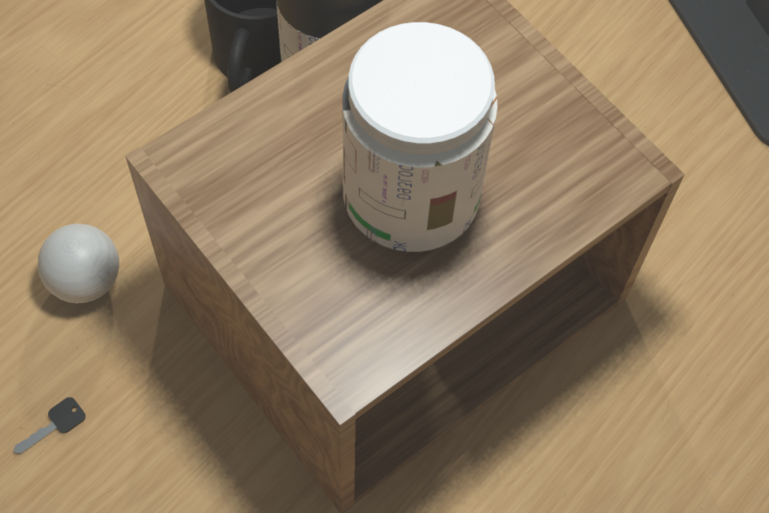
Query: Identify the one closer to the camera: the ball at pixel (78,263) or the point at (365,161).
Result: the point at (365,161)
Query: What's the depth to the key at pixel (58,422)?
Result: 854 mm
Query: Which lies at the greater depth: the point at (530,297) or the point at (326,300)?
Result: the point at (530,297)
Query: Compute the depth of the jar at pixel (416,135) in camera coordinates.
Result: 617 mm
